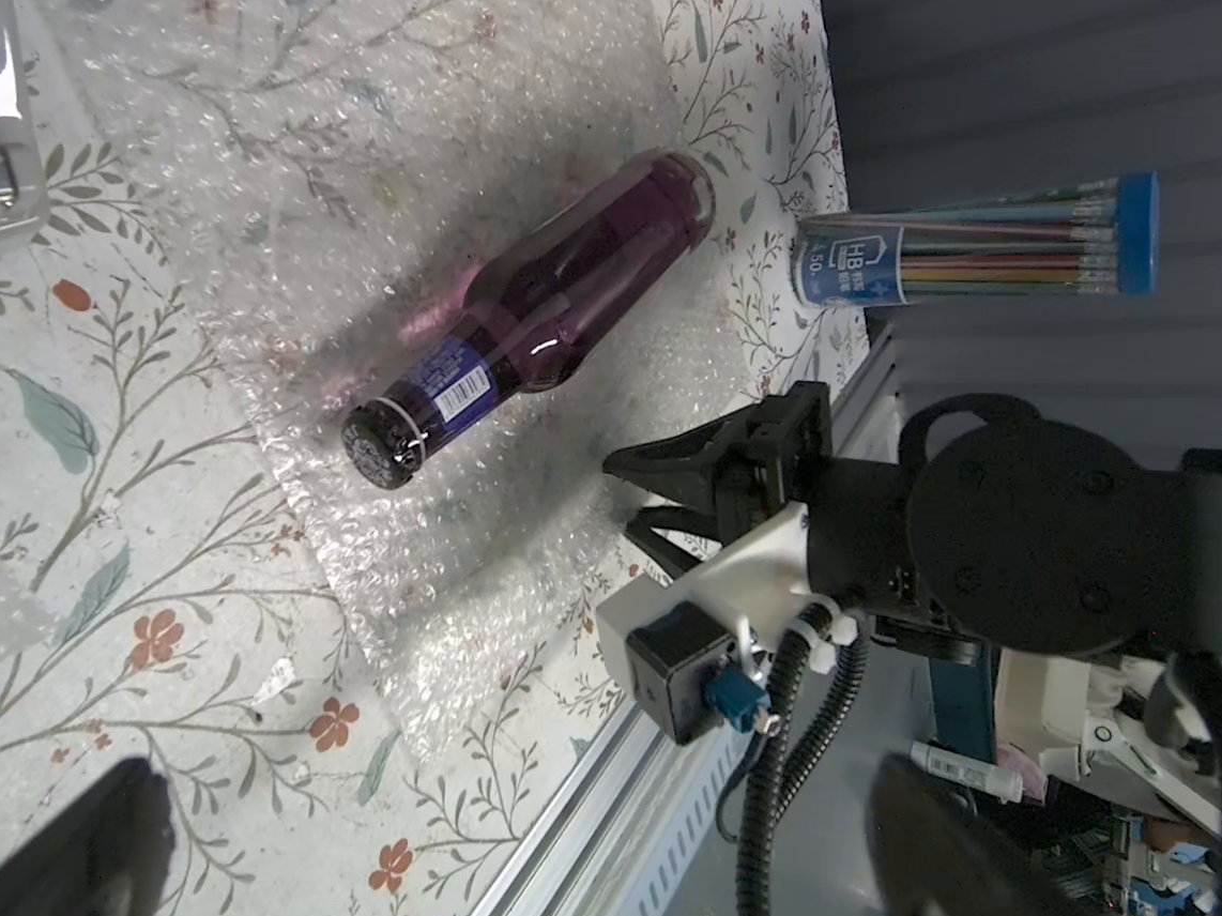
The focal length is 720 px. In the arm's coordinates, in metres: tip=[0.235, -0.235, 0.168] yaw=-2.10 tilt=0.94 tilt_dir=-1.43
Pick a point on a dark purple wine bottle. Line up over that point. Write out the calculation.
Dark purple wine bottle: pixel (535, 316)
Going straight down, the gripper lands at: (109, 602)
Gap right in the image ≈ 0.120 m
Gap up in the image ≈ 0.082 m
Image right, in the arm's axes = (cos(yaw), sin(yaw)) = (cos(-2.10), sin(-2.10)) = (-0.505, -0.863)
Image up, in the arm's axes = (-sin(yaw), cos(yaw)) = (0.863, -0.505)
Move = gap right × image right + gap up × image up = 0.120 × (-0.505, -0.863) + 0.082 × (0.863, -0.505) = (0.010, -0.145) m
Target = tip + move = (0.235, -0.235) + (0.010, -0.145) = (0.245, -0.380) m
Length of the move = √(0.010² + (-0.145)²) = 0.145 m
Lined up before the move (within 0.02 m)? 0.145 ≥ 0.02, so no
